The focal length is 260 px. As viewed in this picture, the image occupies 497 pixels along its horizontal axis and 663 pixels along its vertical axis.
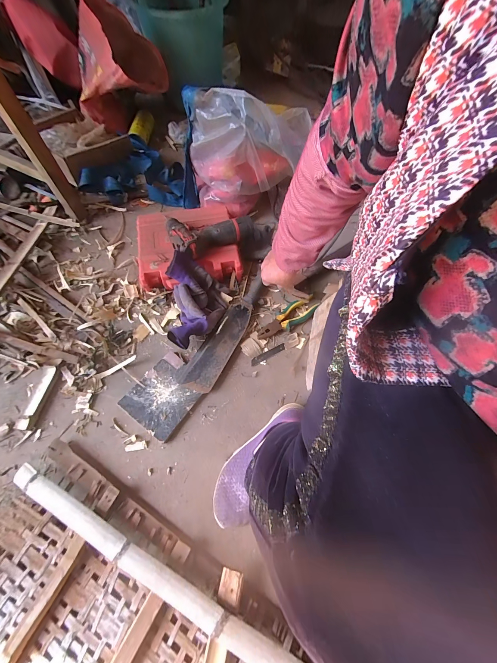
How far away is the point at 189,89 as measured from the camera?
551 mm

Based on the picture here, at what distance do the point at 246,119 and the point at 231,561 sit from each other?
2.806ft

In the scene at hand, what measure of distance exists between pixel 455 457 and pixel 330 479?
3.17 inches

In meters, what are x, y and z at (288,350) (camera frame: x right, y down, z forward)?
(0.097, 0.045, 0.625)

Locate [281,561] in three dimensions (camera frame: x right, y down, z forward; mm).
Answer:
(19, 134, 153)

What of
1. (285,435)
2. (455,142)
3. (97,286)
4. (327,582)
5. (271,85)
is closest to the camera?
(455,142)

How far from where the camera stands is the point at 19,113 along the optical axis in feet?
1.931

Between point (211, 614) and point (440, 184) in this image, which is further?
point (211, 614)

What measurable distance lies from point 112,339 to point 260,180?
565 millimetres

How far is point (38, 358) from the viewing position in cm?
56.9

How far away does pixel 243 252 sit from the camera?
744 millimetres

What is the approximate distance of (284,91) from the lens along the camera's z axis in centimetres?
122.6

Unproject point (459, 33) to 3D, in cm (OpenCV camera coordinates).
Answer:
(8.1, -11.4, 10.0)

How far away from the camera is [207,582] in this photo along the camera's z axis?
0.425 meters

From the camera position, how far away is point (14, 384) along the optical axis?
0.572m

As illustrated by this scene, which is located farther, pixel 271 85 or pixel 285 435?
pixel 271 85

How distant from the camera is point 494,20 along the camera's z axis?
3.70 inches

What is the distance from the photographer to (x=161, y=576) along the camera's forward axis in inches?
15.63

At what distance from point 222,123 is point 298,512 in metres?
0.719

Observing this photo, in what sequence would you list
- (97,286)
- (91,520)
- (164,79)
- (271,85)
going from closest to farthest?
(91,520), (97,286), (164,79), (271,85)

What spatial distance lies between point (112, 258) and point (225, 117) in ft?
1.502

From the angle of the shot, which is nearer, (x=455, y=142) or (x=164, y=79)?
(x=455, y=142)

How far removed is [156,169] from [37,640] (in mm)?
1190
